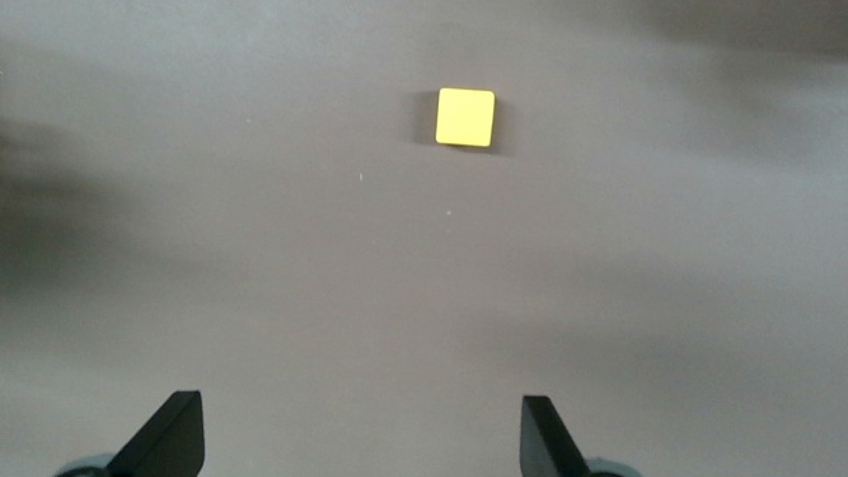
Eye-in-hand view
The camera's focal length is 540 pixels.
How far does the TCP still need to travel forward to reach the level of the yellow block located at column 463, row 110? 13.5 in
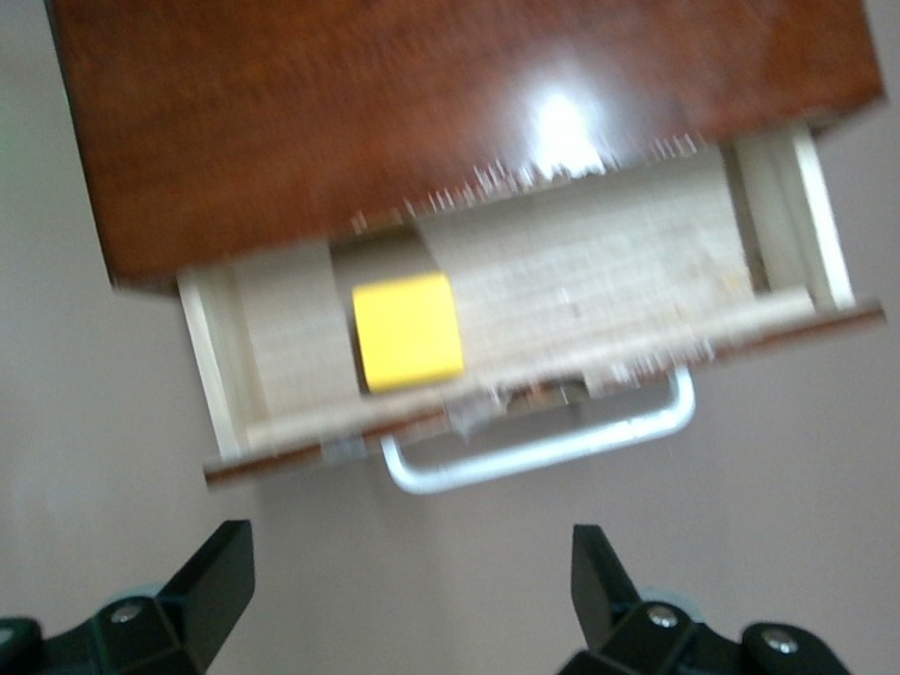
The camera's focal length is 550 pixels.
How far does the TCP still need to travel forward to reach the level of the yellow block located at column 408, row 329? 6.8 in
